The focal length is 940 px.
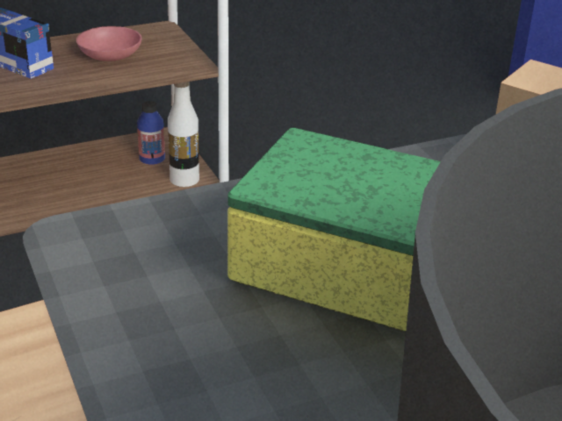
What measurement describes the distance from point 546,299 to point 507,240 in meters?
0.037

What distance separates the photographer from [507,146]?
0.806 ft

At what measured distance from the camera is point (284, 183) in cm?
35.3

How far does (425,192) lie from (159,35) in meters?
1.785

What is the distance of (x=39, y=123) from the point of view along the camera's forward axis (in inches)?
84.51

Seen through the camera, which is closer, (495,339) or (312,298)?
(495,339)

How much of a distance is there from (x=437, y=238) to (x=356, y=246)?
0.372 ft

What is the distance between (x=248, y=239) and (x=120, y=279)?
5.5 centimetres

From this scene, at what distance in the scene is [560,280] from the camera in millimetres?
292

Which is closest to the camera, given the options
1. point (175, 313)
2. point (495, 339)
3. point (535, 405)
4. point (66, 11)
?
point (495, 339)

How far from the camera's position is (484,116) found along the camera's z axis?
223.8 centimetres

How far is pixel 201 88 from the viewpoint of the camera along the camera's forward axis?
2.324 metres

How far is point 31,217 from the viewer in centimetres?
181.2

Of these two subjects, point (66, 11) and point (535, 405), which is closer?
point (535, 405)

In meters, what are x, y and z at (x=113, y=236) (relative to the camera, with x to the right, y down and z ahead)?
(-0.070, 0.011, 0.392)

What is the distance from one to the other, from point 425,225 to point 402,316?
0.148m

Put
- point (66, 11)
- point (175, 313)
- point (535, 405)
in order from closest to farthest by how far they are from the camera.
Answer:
point (535, 405)
point (175, 313)
point (66, 11)

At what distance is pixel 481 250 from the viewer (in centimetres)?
25.8

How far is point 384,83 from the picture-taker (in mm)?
2375

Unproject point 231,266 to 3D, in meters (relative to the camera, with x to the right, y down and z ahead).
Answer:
(-0.019, 0.021, 0.362)

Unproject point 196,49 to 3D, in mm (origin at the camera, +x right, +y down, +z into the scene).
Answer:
(-169, -321, 1879)

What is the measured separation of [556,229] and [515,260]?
0.65 inches

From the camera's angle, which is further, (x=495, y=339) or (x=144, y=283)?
(x=144, y=283)
